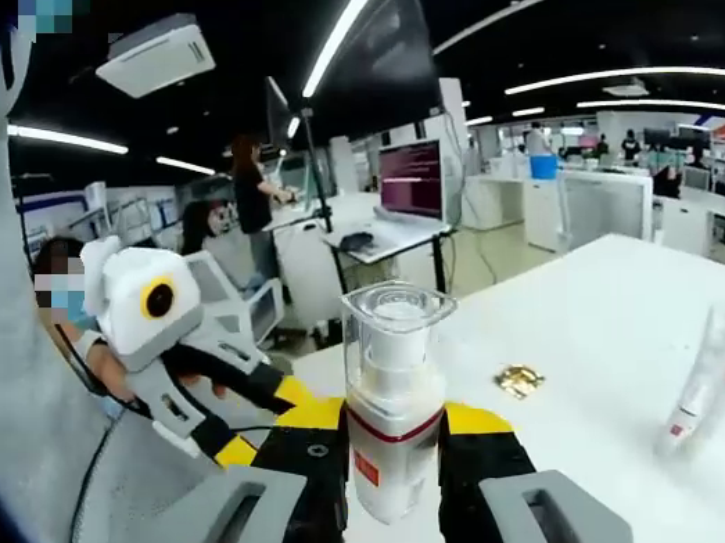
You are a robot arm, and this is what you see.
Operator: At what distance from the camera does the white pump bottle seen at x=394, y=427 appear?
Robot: 0.079 meters
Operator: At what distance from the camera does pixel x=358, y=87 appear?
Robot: 0.821 meters
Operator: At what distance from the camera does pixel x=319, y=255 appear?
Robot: 1.848 meters
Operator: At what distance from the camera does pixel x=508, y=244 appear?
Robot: 3.018 meters
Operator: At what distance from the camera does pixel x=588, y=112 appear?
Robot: 3.949 meters
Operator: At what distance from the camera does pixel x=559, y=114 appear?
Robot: 4.284 meters
